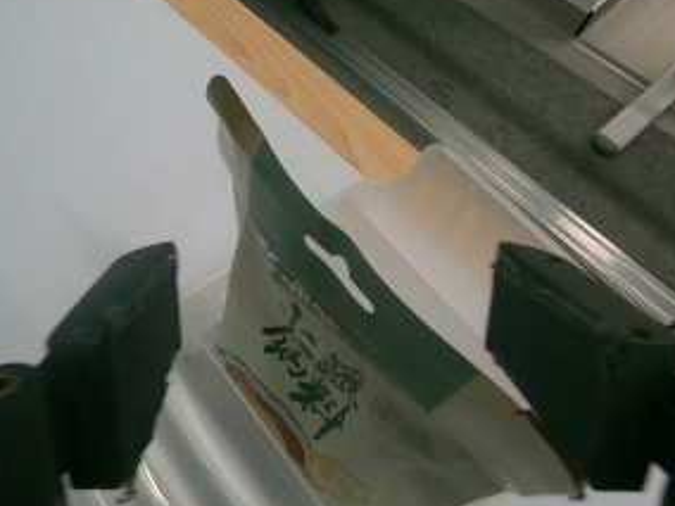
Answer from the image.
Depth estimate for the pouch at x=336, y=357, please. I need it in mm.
165 millimeters

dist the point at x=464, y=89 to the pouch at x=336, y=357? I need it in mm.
1285 millimeters

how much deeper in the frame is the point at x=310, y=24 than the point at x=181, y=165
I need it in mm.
1026 millimeters

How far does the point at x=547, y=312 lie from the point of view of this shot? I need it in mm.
82 millimeters

